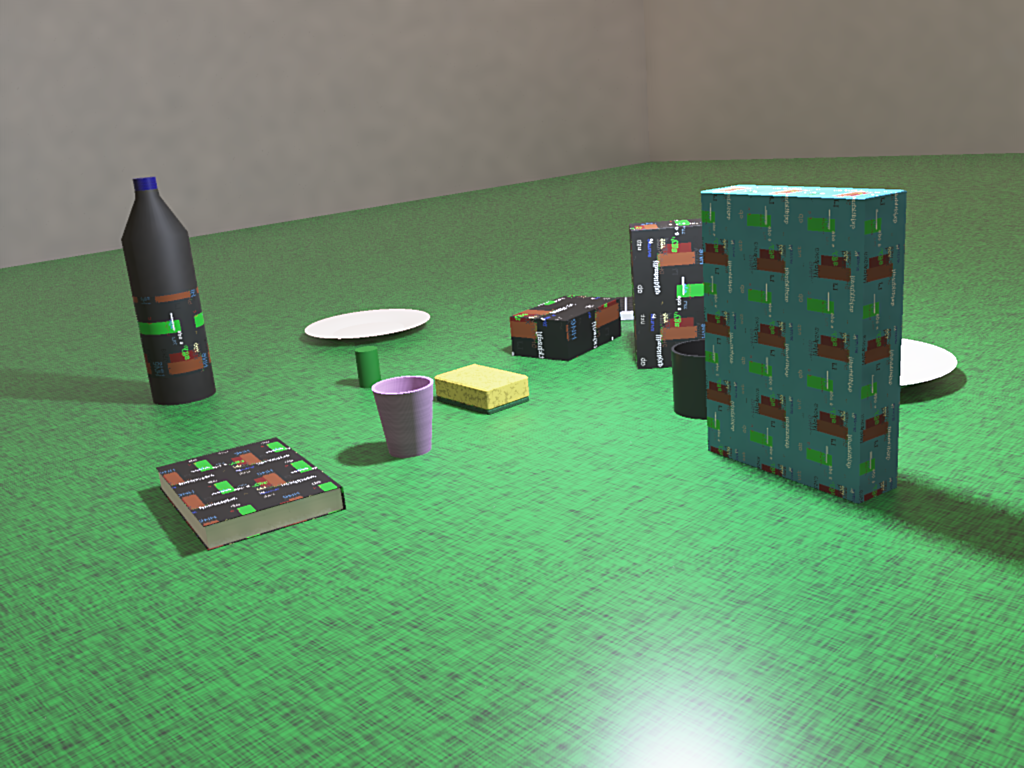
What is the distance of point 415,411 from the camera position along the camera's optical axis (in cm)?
103.8

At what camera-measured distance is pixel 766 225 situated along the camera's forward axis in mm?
865

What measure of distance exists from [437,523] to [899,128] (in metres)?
4.04

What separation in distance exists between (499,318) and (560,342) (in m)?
0.34

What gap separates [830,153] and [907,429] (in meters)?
3.85

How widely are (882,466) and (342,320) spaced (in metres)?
1.12

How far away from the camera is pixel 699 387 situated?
1087 millimetres

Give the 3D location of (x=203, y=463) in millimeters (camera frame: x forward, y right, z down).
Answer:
(1021, -330, 85)

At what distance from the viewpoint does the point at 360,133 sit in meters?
3.92

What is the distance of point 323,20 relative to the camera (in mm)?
3723

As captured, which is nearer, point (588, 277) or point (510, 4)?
point (588, 277)

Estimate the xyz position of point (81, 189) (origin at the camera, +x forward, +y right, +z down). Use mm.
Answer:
(3178, -1434, -648)

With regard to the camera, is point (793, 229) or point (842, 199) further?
point (793, 229)

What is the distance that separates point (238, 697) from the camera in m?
0.64

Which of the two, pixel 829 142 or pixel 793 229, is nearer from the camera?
pixel 793 229

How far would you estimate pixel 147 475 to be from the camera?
1.07 meters

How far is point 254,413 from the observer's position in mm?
1269
